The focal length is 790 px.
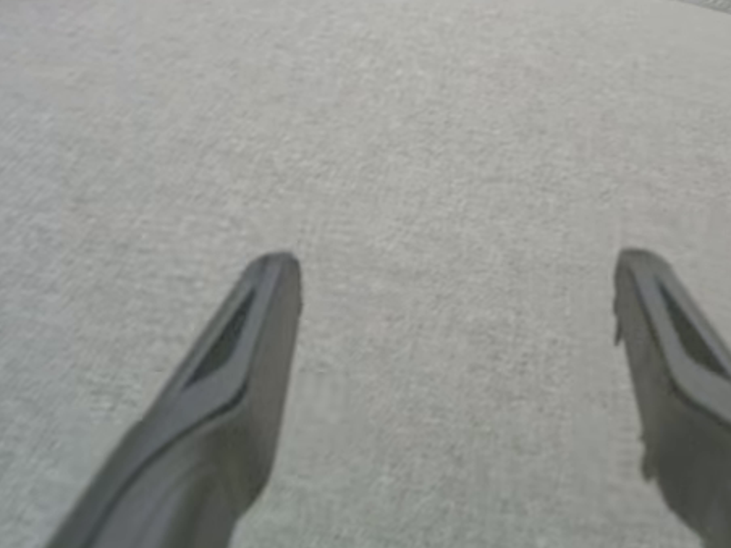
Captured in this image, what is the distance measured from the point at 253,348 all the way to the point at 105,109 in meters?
0.202

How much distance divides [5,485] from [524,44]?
0.260 meters

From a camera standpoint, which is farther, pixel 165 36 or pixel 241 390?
pixel 165 36

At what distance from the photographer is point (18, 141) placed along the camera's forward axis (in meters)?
0.248

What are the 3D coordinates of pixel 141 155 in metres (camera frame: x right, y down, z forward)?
(-0.068, -0.037, 0.249)

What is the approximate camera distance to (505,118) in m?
0.287

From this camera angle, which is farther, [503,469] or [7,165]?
[7,165]

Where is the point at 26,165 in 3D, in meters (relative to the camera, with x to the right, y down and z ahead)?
(-0.099, -0.032, 0.241)

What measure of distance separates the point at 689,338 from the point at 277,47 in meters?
0.248

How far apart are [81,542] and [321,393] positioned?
0.131 m

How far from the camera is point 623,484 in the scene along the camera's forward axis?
188mm

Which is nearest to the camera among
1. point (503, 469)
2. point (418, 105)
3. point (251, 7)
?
point (503, 469)

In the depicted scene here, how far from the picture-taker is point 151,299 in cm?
21.1

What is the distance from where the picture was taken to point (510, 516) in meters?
0.181

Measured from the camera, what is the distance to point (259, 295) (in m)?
0.095

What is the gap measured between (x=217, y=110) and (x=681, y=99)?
0.615ft

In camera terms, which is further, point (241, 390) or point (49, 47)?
point (49, 47)

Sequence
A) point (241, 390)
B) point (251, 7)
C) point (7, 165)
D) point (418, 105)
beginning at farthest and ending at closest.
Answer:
point (251, 7), point (418, 105), point (7, 165), point (241, 390)

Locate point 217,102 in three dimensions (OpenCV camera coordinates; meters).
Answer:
(-0.050, -0.059, 0.272)

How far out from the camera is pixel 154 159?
0.249 meters

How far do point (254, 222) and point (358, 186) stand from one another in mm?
35

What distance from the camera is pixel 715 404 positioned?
0.077 m

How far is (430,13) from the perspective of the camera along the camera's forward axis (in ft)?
1.147
